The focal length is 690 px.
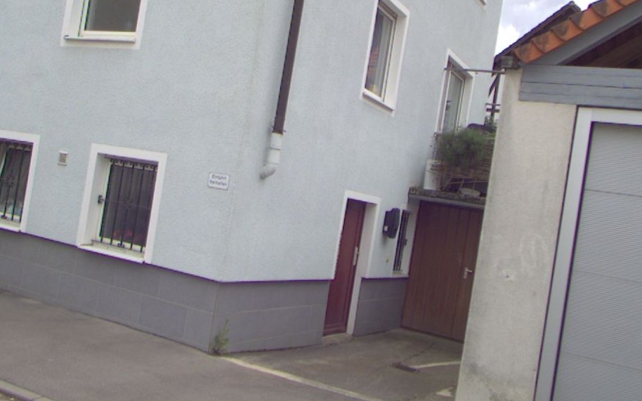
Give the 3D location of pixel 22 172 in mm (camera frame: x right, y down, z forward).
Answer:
(-3627, -321, 8199)

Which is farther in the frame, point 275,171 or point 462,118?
point 462,118

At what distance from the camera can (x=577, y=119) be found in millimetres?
5417

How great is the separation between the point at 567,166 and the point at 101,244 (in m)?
4.83

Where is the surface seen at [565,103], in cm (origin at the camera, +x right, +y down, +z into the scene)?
(188, -72, 546)

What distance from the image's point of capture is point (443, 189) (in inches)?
441

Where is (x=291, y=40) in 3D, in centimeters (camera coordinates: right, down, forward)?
(-30, -154, 690)

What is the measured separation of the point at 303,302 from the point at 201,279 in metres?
1.79

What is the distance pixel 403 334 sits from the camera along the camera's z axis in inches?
430

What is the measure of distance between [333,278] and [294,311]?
34.9 inches

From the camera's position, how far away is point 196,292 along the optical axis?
267 inches

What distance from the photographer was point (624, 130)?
17.8 feet

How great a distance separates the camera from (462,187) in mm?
11000

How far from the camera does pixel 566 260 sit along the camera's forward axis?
545cm

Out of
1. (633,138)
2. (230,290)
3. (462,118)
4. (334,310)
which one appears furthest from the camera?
(462,118)

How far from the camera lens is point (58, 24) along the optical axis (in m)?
7.87

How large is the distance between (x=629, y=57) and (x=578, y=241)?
6.09ft

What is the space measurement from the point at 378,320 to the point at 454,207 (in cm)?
218

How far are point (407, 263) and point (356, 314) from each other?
1.93 m

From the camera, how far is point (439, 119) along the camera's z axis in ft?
38.0

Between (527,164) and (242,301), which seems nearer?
(527,164)

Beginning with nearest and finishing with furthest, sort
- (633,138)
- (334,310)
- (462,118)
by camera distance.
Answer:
(633,138), (334,310), (462,118)

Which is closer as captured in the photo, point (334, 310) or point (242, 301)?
point (242, 301)
